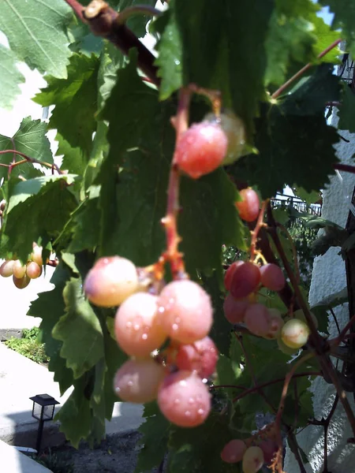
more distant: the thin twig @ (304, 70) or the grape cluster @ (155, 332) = The thin twig
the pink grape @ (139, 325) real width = 21 millimeters
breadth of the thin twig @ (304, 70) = 3 millimeters
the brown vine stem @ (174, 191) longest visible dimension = 64 millimeters
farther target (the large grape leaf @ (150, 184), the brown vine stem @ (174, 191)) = The large grape leaf
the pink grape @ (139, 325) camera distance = 289 millimeters
